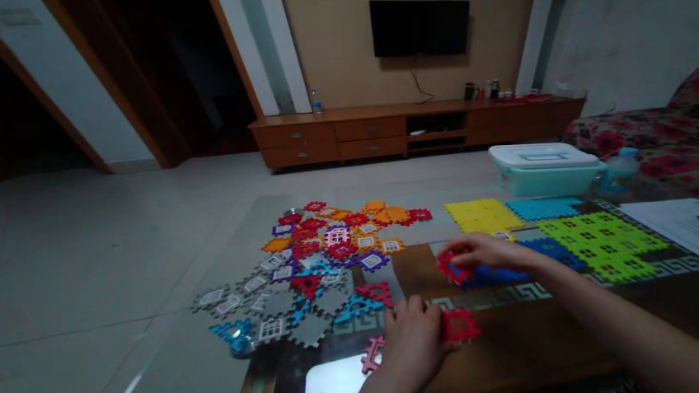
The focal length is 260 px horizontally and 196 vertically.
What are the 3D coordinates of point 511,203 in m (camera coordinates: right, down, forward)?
(0.433, 0.027, 0.639)

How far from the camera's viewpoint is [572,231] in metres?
0.509

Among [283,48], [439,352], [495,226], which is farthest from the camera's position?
[283,48]

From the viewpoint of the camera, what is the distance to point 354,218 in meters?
0.673

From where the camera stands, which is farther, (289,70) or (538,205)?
(289,70)

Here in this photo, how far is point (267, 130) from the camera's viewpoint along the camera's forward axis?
177.9 cm

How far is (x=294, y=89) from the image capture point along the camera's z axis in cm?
192.3

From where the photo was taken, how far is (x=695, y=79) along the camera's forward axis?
3.147 feet

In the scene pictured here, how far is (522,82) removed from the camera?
2030mm

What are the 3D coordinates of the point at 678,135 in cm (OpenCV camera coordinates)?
(153.6, -37.0, 92.8)

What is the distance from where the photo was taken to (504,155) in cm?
66.8

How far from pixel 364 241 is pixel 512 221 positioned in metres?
0.351

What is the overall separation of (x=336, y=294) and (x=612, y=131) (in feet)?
4.700

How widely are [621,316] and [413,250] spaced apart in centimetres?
61.8

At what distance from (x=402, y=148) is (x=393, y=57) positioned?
0.936 m

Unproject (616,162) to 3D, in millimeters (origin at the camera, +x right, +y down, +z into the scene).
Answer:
(668, -109, 537)

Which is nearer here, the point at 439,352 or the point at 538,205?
the point at 439,352

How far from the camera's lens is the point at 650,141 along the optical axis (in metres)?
0.913

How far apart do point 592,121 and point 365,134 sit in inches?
53.09

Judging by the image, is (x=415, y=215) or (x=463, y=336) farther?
(x=415, y=215)

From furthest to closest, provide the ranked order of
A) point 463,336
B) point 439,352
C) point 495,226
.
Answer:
point 495,226 → point 463,336 → point 439,352

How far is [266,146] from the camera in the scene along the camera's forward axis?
184.6cm

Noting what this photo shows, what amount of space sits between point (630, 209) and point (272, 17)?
2154 millimetres
